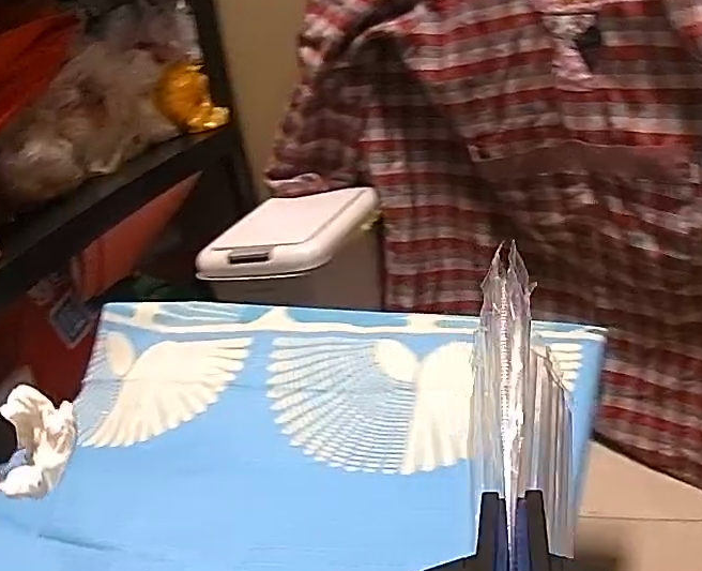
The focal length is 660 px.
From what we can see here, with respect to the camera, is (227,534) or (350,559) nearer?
(350,559)

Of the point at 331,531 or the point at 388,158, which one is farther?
the point at 388,158

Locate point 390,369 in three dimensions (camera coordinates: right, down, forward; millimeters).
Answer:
(32, 68, 538)

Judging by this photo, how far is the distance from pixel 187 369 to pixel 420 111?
1.583 feet

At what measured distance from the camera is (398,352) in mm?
552

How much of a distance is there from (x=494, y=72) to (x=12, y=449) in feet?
2.250

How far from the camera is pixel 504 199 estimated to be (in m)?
0.806

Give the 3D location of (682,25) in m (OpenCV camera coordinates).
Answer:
(0.266, -0.230, 0.476)

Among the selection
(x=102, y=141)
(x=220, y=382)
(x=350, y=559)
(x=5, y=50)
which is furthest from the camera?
(x=102, y=141)

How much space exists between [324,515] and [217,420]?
0.530ft

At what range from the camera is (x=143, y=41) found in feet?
3.109

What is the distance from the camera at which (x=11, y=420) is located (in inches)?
8.72

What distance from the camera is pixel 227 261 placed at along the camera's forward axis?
807mm

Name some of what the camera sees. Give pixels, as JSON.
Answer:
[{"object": "thin clear plastic wrapper", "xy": [510, 381]}]

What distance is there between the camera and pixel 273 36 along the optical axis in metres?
0.909

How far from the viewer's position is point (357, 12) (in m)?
0.790

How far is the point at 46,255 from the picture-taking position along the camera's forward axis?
26.08 inches

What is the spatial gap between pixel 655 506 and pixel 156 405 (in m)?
0.596
